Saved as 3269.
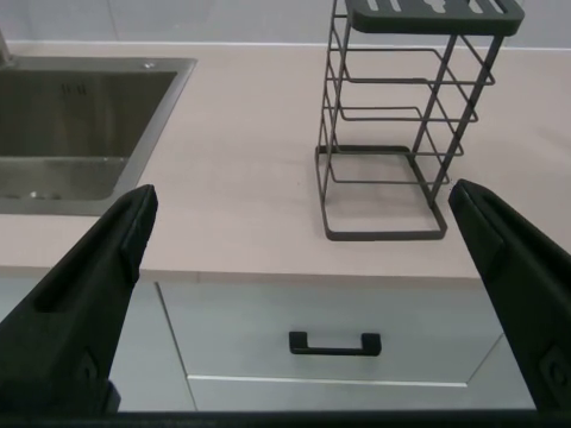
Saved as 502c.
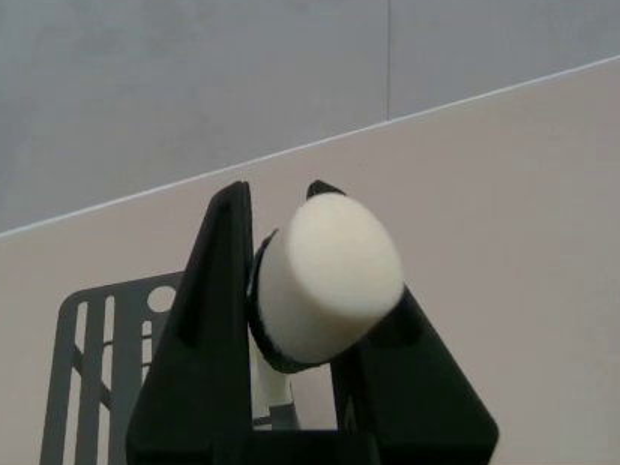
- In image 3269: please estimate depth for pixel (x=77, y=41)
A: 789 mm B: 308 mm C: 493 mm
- A
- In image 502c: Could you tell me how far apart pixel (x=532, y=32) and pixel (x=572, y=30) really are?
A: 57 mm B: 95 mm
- A
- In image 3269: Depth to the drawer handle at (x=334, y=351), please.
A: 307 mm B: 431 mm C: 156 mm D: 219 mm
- B
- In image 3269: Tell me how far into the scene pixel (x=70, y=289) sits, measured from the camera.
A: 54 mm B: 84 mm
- B
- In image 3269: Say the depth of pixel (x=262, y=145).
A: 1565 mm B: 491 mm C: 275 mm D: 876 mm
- B
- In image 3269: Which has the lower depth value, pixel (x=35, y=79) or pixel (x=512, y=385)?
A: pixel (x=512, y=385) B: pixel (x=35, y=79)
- A
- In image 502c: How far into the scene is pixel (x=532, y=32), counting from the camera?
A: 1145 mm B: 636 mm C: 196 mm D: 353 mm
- B
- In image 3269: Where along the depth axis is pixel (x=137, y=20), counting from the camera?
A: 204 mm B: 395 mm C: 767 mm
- C
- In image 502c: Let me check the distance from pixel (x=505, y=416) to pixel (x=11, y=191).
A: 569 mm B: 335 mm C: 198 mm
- A
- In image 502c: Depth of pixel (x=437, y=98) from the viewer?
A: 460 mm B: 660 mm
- B
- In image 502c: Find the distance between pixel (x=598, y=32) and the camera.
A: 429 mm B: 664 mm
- B
